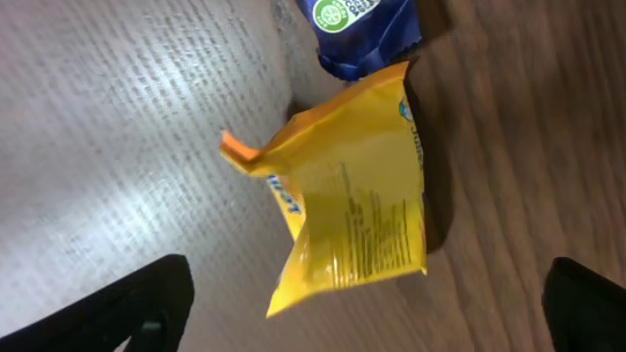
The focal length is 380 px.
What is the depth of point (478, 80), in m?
0.133
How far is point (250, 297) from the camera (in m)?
0.160
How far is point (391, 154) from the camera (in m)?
0.119
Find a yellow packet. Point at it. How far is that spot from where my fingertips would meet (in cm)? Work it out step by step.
Where the fingertips would meet: pixel (360, 277), depth: about 9.5 cm
Yellow packet: pixel (340, 162), depth: about 11.1 cm
Forward = object depth - fingertip depth = 11.1 - 9.5 = 1.6 cm
Right of the fingertips: about -0.6 cm
Down from the fingertips: about -2.8 cm
Total distance = sqrt(forward^2 + right^2 + down^2) = sqrt(1.6^2 + (-0.6)^2 + (-2.8)^2) = 3.3 cm
